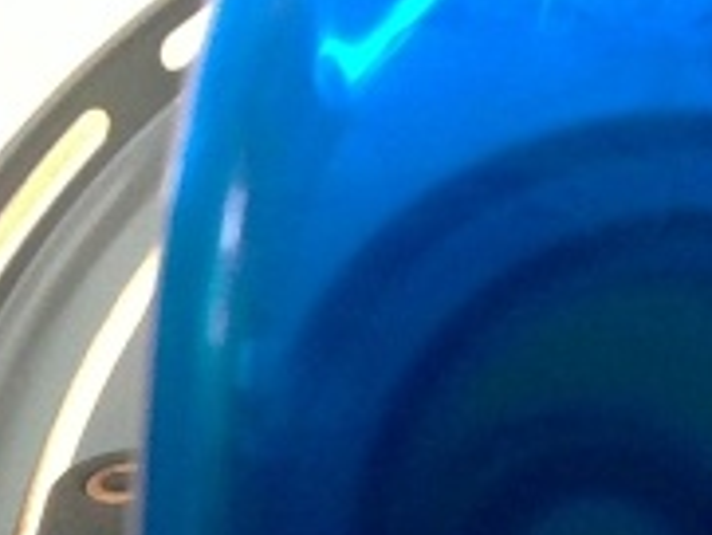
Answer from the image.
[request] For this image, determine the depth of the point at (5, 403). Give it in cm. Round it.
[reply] roughly 22 centimeters
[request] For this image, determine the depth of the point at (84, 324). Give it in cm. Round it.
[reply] roughly 23 centimeters
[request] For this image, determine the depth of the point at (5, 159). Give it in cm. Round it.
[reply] roughly 20 centimeters
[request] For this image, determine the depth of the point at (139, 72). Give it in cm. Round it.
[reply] roughly 23 centimeters
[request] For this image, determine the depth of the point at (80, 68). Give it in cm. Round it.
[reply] roughly 21 centimeters
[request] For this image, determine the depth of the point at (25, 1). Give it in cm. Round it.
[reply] roughly 27 centimeters
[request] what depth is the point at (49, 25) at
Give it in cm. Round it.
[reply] roughly 26 centimeters
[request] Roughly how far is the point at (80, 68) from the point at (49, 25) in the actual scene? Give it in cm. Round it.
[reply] roughly 7 centimeters
